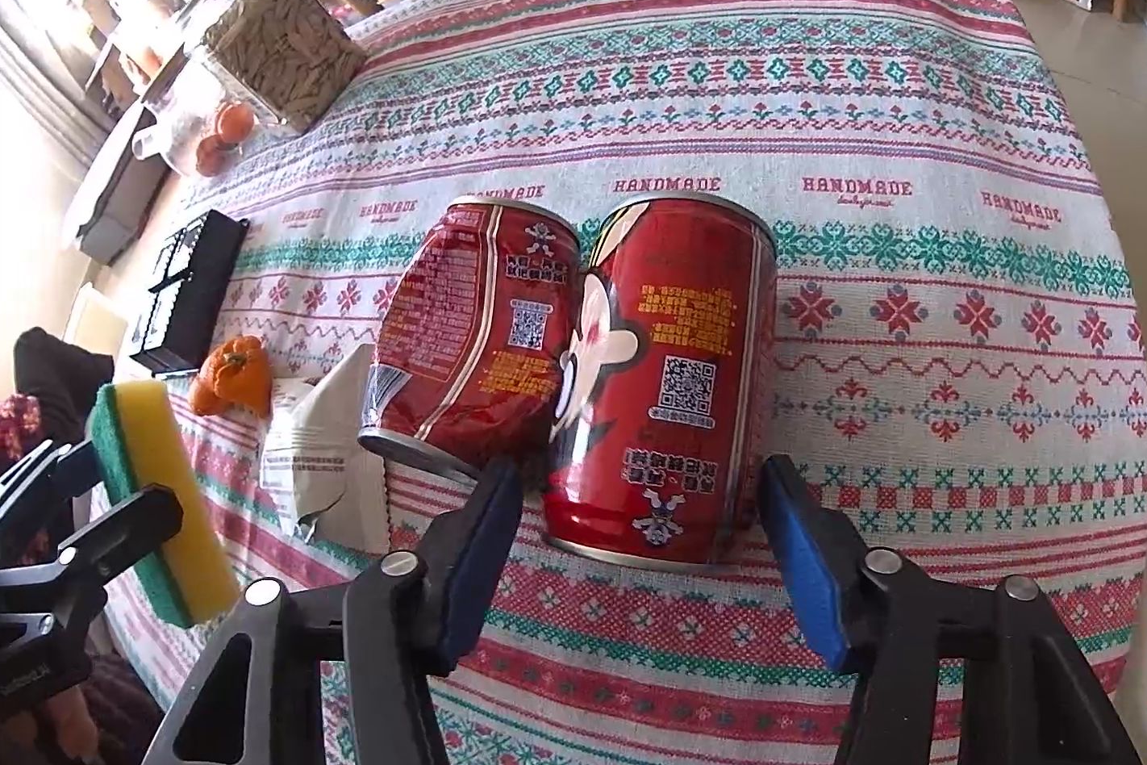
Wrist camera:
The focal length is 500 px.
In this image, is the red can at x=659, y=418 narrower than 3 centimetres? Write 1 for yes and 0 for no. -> 0
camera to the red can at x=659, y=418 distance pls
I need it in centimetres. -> 9.7 centimetres
